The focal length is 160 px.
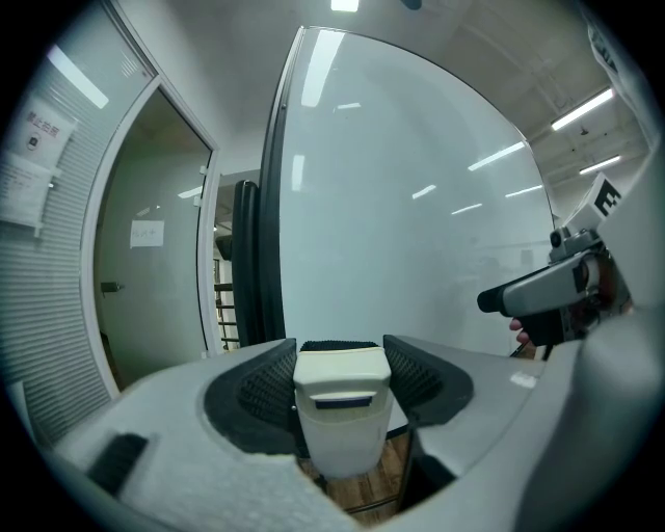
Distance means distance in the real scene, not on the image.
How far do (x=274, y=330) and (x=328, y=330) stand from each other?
50 mm

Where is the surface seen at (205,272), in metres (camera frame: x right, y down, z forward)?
(-1.120, 0.069, 1.131)

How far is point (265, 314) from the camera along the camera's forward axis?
0.13 m

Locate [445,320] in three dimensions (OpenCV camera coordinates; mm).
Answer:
(140, 71, 169)

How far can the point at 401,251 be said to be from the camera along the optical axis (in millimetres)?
159

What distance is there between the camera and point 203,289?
3.672ft

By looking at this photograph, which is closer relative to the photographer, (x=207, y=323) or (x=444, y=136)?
(x=444, y=136)

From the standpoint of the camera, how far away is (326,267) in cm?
14.4

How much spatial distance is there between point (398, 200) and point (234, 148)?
1.99 metres

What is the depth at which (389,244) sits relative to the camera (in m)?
0.16

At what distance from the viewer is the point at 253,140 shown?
50.83 inches

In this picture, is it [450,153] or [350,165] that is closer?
[350,165]

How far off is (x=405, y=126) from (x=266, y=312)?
29.1cm

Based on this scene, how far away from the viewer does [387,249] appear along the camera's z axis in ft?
0.51

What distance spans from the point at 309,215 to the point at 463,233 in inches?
8.09

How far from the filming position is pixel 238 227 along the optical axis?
118mm

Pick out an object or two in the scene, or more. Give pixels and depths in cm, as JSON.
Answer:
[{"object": "eraser", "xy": [340, 406], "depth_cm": 5.9}]
